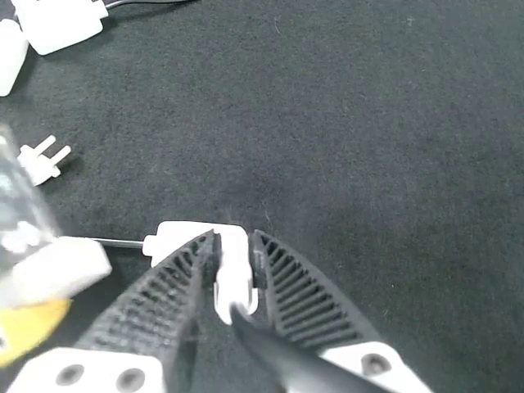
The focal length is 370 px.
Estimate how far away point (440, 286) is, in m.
0.208
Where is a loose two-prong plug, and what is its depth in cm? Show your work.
Position in the image: (41, 160)
Endpoints: (40, 143), (54, 177)
Size in pixels = √((54 − 40)² + (177 − 143)²) = 37 px
Real size ≈ 2.1 cm
Depth = focal length × real size / size in pixels = 370 × 2.1 / 37 = 21.0 cm
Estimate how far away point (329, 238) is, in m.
0.217
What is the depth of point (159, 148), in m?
0.238
